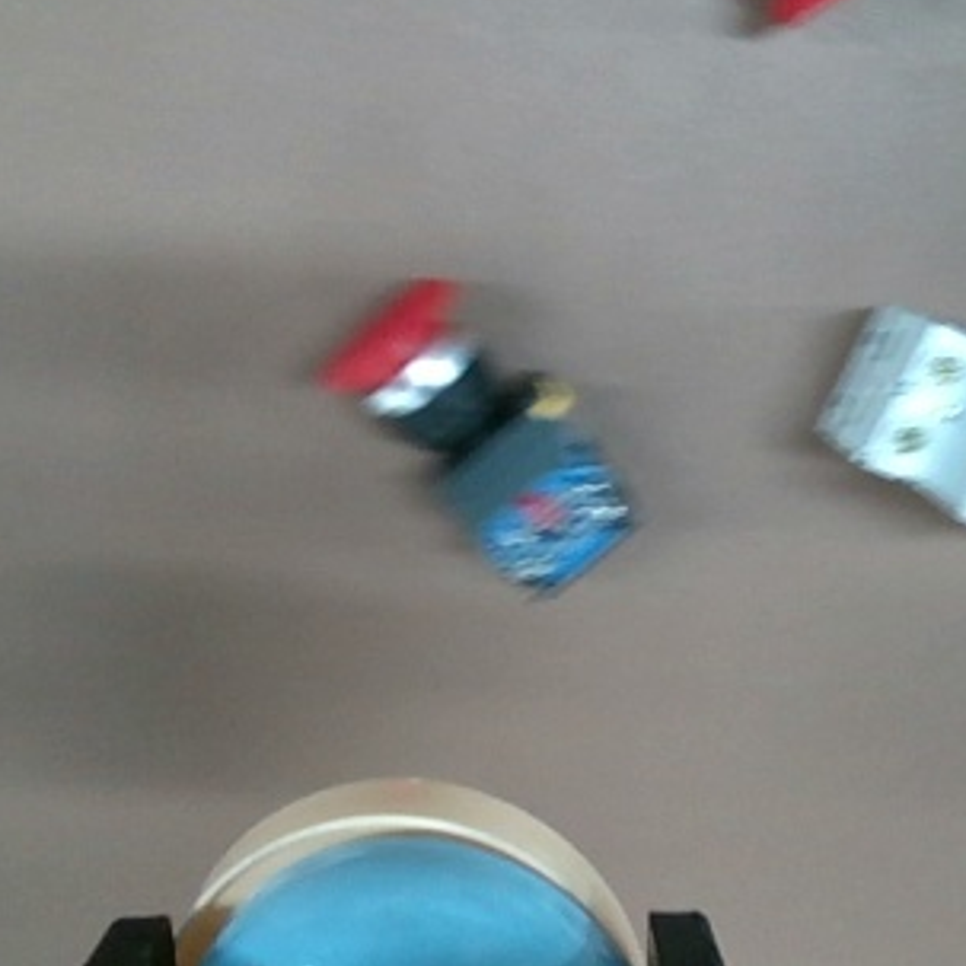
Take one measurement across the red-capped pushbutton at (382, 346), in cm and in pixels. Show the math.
Real size ~ 3.9 cm
Endpoints: (333, 390), (455, 283)
Size in pixels = sqrt((455 - 333)**2 + (390 - 283)**2) = 162 px
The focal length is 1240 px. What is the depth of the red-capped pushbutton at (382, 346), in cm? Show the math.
Distance = focal length * real size / size in pixels = 1240 * 3.9 / 162 = 29.9 cm
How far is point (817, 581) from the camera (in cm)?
33.7
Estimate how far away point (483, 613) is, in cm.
33.7
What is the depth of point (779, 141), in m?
0.303
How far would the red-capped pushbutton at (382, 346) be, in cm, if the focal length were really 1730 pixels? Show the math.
Distance = focal length * real size / size in pixels = 1730 * 3.9 / 162 = 41.6 cm
